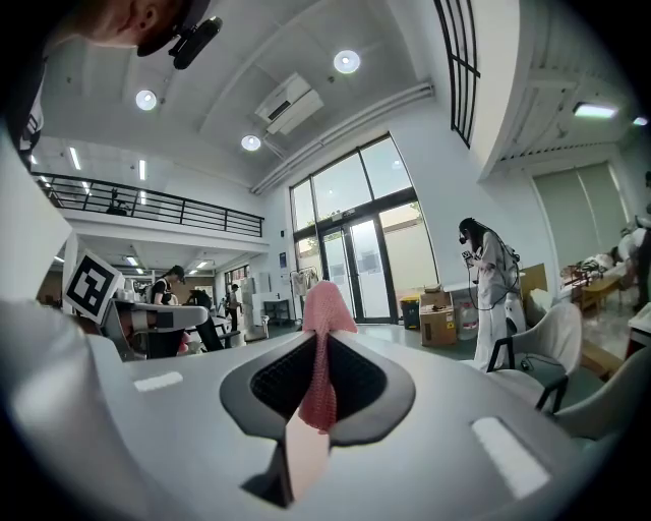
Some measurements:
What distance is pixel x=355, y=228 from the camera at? The camera is 348.7 cm from pixel x=355, y=228.
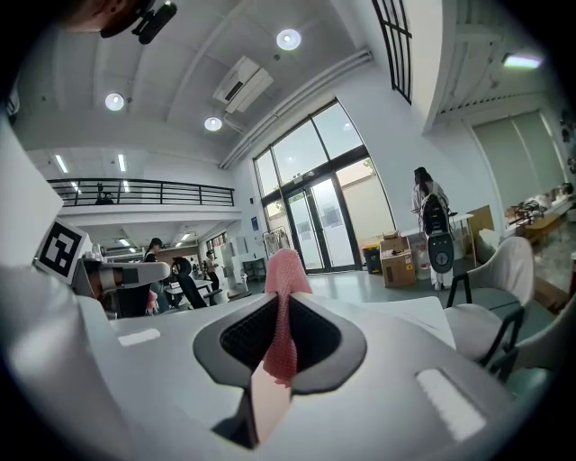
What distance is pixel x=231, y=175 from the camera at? The camera is 518.1 cm from pixel x=231, y=175.
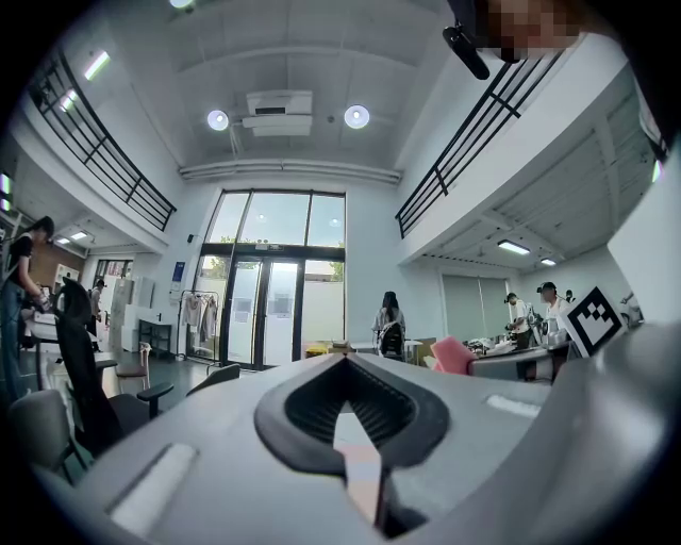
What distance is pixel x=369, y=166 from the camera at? The camera is 371.1 cm from pixel x=369, y=166.
